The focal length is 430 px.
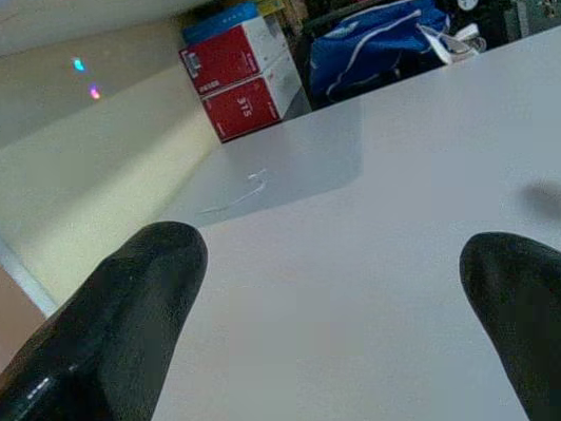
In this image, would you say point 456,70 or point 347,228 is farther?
point 456,70

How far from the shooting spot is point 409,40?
82.0 centimetres

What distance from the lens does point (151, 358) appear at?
76mm

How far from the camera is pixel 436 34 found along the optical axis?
2.674ft

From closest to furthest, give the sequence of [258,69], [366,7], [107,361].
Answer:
[107,361]
[258,69]
[366,7]

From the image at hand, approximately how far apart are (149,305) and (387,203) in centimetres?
37.1

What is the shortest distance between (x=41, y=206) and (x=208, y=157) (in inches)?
15.48

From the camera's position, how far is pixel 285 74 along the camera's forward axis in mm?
1034

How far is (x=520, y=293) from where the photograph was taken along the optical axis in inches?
3.13

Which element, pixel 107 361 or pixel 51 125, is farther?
pixel 51 125

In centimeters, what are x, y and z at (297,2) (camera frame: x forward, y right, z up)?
(123.0, 5.1, 60.0)

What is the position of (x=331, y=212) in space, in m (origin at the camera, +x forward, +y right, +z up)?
(0.448, 0.054, -0.002)

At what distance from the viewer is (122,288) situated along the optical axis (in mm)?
70

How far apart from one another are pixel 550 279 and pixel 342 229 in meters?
0.34

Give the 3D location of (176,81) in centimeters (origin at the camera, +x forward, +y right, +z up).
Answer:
(85.2, -20.3, 25.3)

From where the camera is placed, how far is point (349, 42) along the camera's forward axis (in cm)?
84.9

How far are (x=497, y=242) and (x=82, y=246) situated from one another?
519 mm

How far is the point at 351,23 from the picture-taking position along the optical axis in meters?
0.89

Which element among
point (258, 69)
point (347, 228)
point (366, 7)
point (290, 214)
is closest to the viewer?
point (347, 228)

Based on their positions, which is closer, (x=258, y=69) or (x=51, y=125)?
(x=51, y=125)

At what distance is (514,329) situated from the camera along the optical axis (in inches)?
3.22

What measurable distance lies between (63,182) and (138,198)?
0.14 meters
